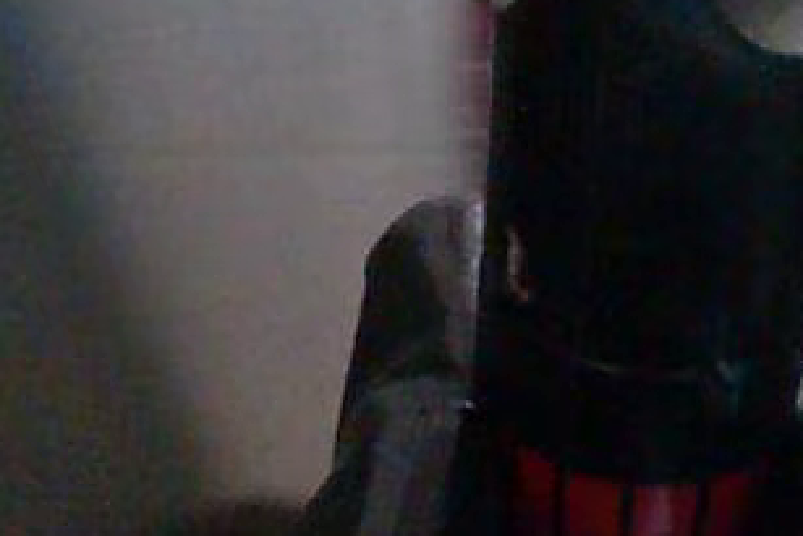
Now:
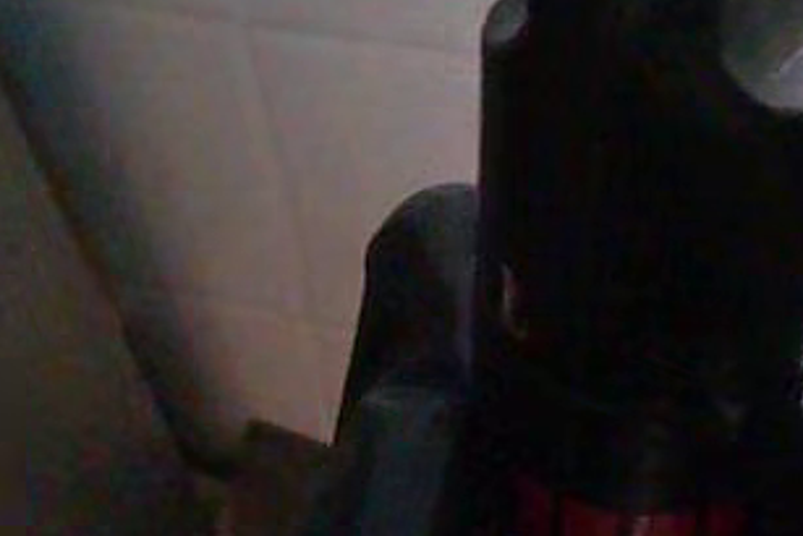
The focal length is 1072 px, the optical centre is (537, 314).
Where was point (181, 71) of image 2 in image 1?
[186, 190]
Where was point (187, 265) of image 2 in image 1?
[189, 352]
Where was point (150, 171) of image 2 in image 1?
[160, 275]
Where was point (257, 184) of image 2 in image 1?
[245, 270]
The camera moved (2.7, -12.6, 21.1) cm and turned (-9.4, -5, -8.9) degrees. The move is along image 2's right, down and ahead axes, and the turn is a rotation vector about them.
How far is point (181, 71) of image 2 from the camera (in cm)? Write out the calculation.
In image 1: (186, 190)
Lens distortion: small
Without the rotation = (186, 190) rotated by (9.4, 5, 8.9) degrees = (313, -35)
Disparity in x = 313 - 181 = 132 px
Pixels from centre = 313 - 537 = -224 px
Depth = (focal length * move right - pixels from centre * move ahead) / disparity = (1072 * 2.7 - (-224) * 21.1) / 132 = (2894.4 - (-4726.4)) / 132 = 7620.8 / 132 = 57.7 cm
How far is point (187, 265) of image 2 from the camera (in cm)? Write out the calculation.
In image 1: (189, 352)
Lens distortion: small
Without the rotation = (189, 352) rotated by (9.4, 5, 8.9) degrees = (298, 130)
Disparity in y = 130 - 265 = -135 px
Pixels from centre = 130 - 314 = -184 px
Depth = (focal length * move down - pixels from centre * move ahead) / disparity = (1072 * (-12.6) - (-184) * 21.1) / (-135) = (-13507.2 - (-3882.4)) / (-135) = -9624.8 / (-135) = 71.3 cm
